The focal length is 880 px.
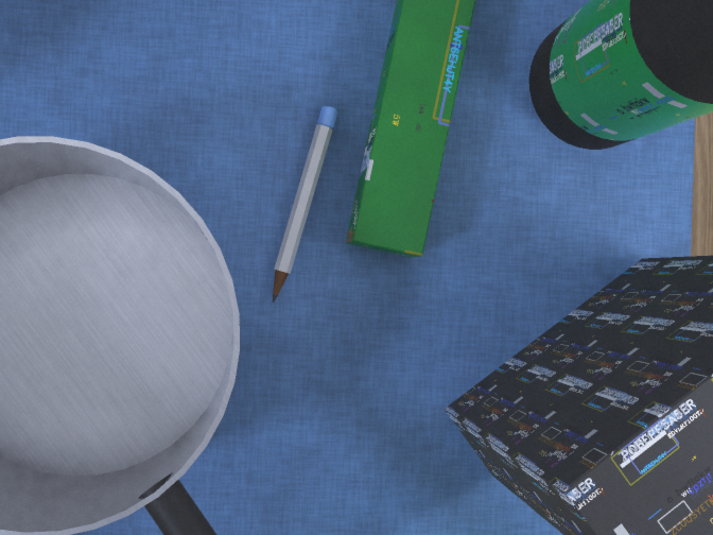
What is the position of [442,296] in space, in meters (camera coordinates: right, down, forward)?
(0.056, 0.019, 0.576)

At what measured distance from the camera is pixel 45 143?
440 millimetres

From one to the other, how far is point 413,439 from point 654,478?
0.229 meters

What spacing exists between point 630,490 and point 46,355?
355 mm

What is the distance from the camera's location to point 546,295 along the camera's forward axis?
1.918 feet

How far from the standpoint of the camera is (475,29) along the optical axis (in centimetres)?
58.1

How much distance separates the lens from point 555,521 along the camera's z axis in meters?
0.443

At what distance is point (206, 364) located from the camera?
0.554m

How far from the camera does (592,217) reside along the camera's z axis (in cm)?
58.9

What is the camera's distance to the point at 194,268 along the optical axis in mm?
554

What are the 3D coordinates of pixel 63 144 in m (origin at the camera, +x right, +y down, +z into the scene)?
(-0.147, -0.062, 0.439)

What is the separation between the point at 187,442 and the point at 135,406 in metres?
0.058

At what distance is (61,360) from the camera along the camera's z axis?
0.543 m

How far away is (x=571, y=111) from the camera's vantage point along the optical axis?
0.537 m

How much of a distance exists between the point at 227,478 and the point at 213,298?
0.114 meters

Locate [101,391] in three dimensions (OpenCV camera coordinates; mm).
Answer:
(-159, 77, 546)

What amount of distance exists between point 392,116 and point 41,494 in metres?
0.300
